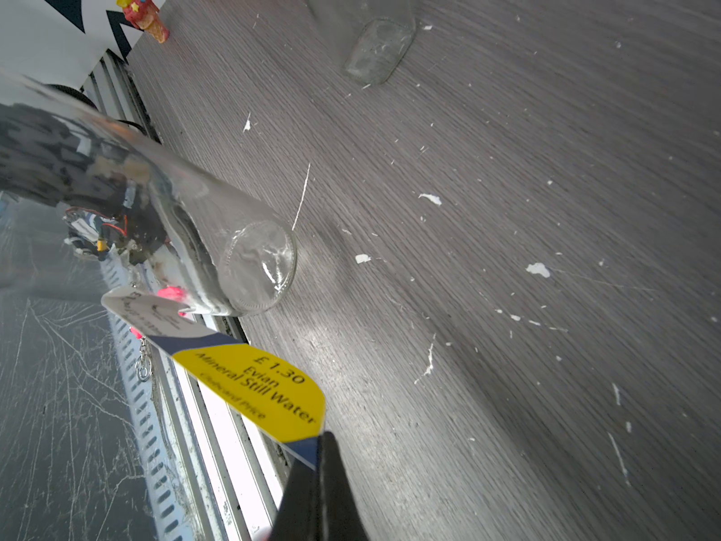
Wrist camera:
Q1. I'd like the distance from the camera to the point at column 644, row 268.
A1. Judging by eye, the point at column 644, row 268 is 170mm from the camera.

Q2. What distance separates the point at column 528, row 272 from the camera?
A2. In this image, the depth of the point at column 528, row 272 is roughly 185mm.

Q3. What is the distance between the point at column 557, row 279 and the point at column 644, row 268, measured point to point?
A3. The direct distance between the point at column 557, row 279 and the point at column 644, row 268 works out to 35mm.

